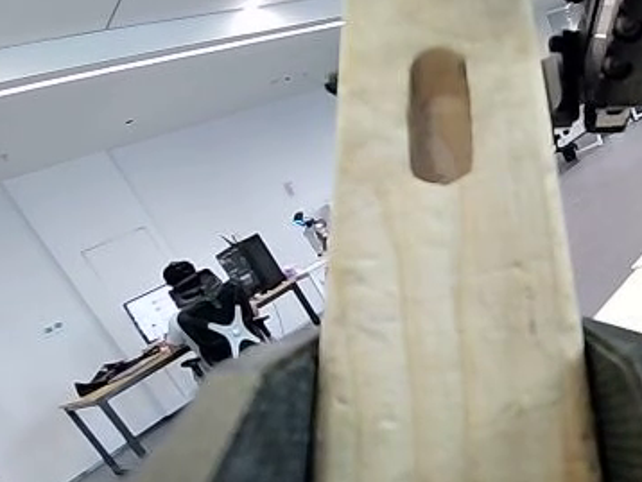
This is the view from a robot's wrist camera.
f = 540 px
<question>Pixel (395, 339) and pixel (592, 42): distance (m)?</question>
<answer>~0.115 m.</answer>
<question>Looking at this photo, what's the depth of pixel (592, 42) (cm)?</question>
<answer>~14.7 cm.</answer>
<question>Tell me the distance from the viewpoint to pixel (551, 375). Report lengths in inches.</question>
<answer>~2.9 in.</answer>
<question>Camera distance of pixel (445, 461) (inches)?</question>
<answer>~2.8 in.</answer>
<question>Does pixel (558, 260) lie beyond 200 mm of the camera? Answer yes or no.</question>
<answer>No.</answer>
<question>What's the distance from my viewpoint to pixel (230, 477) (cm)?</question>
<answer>~5.7 cm.</answer>
